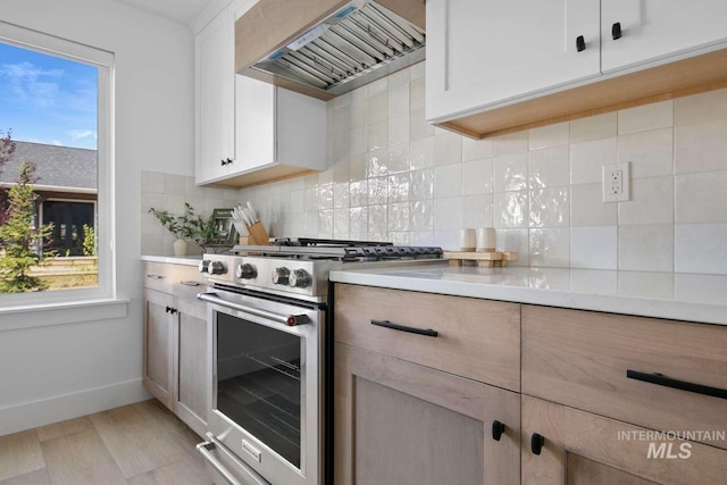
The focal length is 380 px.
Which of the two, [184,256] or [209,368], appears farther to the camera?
[184,256]

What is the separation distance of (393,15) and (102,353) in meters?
2.59

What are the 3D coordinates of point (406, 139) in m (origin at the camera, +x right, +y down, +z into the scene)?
(0.20, -0.50, 1.81)

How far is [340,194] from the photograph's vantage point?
7.03 feet

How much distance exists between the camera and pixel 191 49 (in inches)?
111

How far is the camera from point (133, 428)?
2143 millimetres

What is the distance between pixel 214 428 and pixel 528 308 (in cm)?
149

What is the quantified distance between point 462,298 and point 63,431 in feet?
8.18

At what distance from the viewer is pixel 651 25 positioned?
871mm

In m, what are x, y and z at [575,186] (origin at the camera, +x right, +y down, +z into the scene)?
(0.73, -0.19, 1.30)

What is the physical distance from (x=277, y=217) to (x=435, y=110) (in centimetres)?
157

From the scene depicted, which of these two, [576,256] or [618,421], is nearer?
[618,421]

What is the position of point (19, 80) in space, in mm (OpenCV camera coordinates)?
(-2090, -988, 2291)

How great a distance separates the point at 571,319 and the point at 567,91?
2.34 feet

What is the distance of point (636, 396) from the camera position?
0.63m

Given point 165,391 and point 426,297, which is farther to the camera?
point 165,391

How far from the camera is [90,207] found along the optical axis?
8.12 ft

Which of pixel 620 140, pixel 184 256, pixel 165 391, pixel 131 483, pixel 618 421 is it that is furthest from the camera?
pixel 184 256

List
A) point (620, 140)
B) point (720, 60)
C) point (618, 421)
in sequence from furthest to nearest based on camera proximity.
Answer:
1. point (620, 140)
2. point (720, 60)
3. point (618, 421)

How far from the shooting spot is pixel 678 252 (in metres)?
1.10

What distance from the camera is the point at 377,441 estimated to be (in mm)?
1044

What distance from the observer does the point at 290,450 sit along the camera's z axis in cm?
125

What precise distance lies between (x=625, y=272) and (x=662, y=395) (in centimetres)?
66
